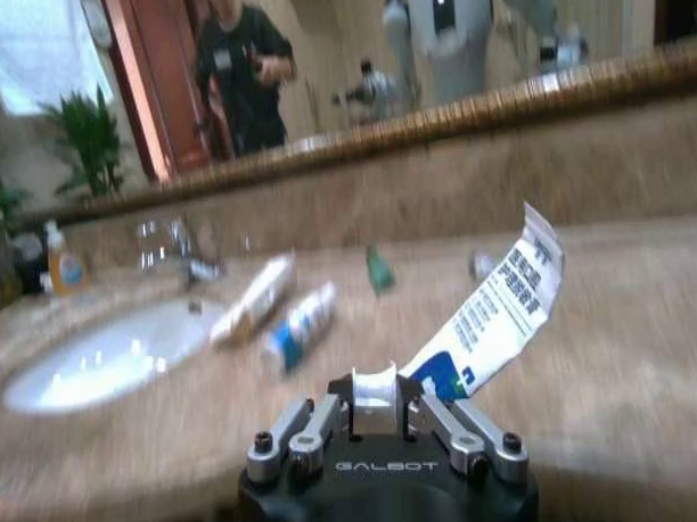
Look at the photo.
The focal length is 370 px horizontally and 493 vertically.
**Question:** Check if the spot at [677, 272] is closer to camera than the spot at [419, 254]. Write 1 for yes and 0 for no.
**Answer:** 1

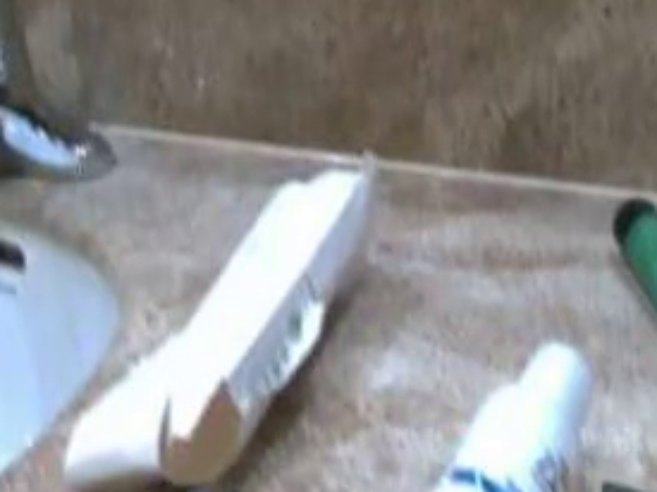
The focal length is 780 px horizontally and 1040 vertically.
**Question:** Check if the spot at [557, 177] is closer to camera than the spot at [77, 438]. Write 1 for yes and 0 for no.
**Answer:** 0

